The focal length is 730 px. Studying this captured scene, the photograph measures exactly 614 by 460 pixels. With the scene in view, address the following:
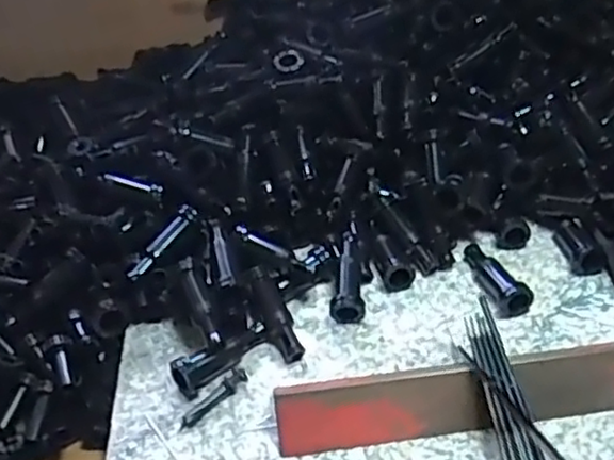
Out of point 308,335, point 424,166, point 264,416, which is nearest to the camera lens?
point 264,416

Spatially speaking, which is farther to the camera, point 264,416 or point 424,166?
point 424,166

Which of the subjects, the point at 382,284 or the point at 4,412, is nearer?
the point at 4,412

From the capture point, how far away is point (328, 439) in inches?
16.78

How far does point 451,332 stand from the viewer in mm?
491

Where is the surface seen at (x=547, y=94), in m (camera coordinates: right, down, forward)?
(0.199, -0.113, 0.600)

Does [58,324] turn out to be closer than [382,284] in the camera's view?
Yes

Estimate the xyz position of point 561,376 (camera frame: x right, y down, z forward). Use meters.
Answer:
(0.170, 0.098, 0.483)

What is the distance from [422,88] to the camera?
0.610 metres

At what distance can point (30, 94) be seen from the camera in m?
0.713

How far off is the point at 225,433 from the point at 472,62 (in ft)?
1.179

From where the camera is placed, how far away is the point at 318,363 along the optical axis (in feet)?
1.571

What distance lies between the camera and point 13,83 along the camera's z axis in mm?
724

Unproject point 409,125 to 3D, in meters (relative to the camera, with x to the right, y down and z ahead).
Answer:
(0.080, -0.081, 0.564)

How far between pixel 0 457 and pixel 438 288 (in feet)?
1.015

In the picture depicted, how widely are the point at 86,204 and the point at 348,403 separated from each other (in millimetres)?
251

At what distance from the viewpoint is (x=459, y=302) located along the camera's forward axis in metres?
0.513

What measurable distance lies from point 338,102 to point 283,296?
0.177 meters

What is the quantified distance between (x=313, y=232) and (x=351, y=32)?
7.36 inches

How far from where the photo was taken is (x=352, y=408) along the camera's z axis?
0.427 m

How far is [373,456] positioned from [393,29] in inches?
14.48

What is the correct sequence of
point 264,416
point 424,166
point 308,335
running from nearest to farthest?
point 264,416
point 308,335
point 424,166

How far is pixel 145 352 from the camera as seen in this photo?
0.492m
